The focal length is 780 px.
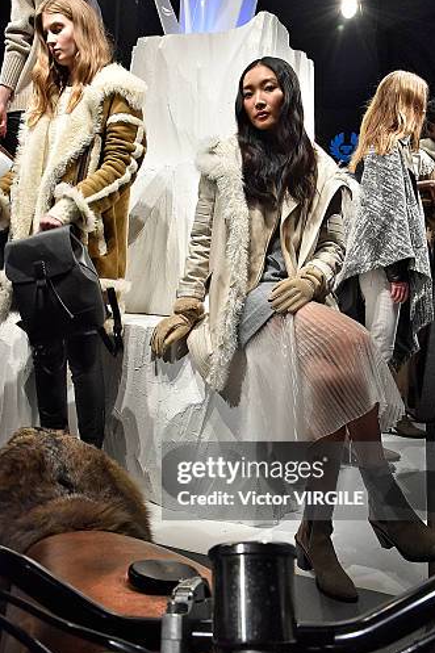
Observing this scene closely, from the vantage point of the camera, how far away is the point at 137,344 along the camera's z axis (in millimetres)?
1529

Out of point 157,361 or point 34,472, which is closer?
point 34,472

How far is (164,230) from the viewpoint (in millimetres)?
1550

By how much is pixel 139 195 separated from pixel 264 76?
37 cm

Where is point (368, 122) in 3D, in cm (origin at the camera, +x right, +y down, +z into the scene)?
(25, -33, 128)

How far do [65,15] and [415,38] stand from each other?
714mm

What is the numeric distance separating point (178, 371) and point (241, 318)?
176 mm

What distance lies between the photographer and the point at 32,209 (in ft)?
5.31

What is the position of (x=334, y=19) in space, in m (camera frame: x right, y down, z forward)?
(0.19, -0.51, 1.30)

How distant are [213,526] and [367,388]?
0.34 metres

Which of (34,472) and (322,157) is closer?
(34,472)

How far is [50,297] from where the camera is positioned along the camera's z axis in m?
1.53

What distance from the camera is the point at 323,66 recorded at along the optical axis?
1.30m

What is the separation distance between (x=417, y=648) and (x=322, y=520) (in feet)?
2.97

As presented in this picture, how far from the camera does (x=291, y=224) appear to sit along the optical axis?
1358 mm

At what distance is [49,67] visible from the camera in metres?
1.59

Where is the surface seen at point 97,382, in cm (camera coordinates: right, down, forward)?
(-24, 11, 155)

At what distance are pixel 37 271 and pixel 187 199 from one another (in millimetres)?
325

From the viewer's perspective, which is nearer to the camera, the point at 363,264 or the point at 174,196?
the point at 363,264

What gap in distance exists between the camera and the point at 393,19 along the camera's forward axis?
1267 millimetres

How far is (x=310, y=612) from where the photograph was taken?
1266 millimetres
